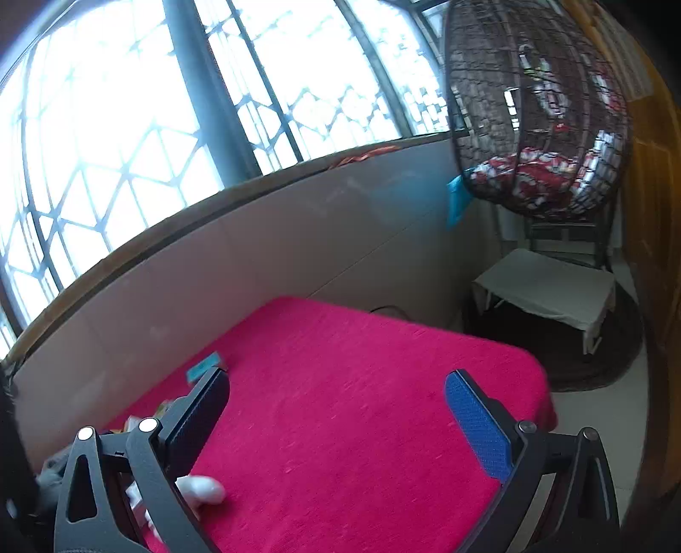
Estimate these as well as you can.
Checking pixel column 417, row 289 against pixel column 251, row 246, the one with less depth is pixel column 251, row 246.
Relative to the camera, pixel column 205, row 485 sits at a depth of 8 inches.
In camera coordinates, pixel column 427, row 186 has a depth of 41 inches.
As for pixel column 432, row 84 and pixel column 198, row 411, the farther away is pixel column 432, row 84.
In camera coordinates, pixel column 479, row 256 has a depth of 59 inches.
